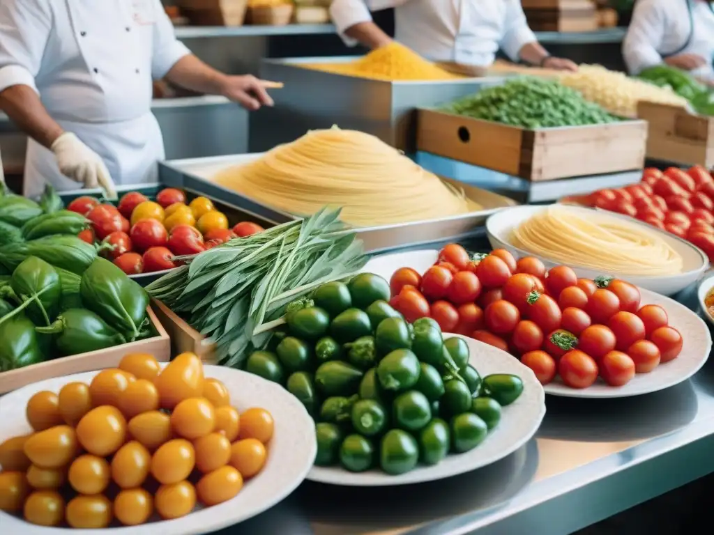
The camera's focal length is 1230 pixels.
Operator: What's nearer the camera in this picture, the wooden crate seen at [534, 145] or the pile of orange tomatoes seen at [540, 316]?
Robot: The nearer one is the pile of orange tomatoes.
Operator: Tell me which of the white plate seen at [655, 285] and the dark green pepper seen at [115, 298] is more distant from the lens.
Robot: Farther: the white plate
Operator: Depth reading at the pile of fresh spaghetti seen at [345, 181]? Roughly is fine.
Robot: That's 1.8 m.
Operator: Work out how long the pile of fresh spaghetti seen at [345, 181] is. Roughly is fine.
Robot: Around 0.4 m, longest side.
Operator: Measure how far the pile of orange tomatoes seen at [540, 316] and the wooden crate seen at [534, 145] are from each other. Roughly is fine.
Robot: It's about 0.6 m.
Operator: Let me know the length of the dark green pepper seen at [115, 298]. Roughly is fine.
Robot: close to 0.1 m
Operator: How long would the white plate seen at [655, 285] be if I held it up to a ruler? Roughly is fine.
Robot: My estimate is 0.3 m.
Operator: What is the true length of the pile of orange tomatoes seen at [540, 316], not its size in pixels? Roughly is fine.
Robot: I'd put the pile of orange tomatoes seen at [540, 316] at 0.4 m.
